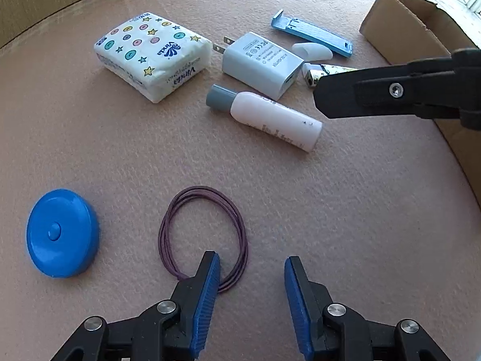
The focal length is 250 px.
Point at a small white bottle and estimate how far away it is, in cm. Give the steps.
Position in the image: (250, 108)
Opposite edges: (257, 129), (270, 99)
Size in the image = sqrt((270 - 257)^2 + (129 - 99)^2) = 33 px
Physical size ≈ 1.9 cm
Depth = focal length * physical size / size in the image = 250 * 1.9 / 33 = 14.4 cm
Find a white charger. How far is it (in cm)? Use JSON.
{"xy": [255, 60], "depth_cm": 14.3}
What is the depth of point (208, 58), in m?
0.152
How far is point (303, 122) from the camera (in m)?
0.136
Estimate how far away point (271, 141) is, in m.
0.152
